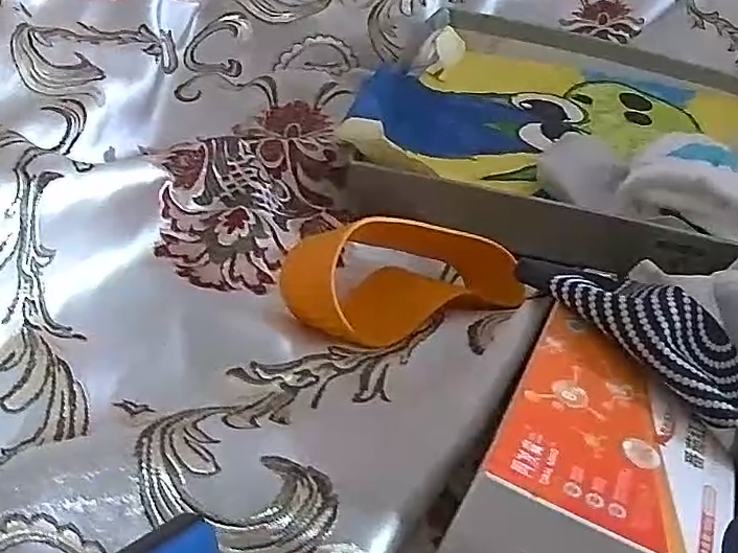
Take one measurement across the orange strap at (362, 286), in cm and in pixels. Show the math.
Physical span ≈ 9.0 cm
Opposite edges: (288, 311), (498, 243)
Apparent span = √((498 - 288)² + (311 - 243)²) = 221 px
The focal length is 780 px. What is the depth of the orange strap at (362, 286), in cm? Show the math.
Depth = focal length · physical span / apparent span = 780 · 9.0 / 221 = 31.8 cm
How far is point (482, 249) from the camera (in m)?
0.32
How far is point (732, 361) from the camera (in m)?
0.26
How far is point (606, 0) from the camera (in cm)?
58.1
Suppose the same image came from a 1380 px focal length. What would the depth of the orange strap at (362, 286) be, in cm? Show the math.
Depth = focal length · physical span / apparent span = 1380 · 9.0 / 221 = 56.2 cm
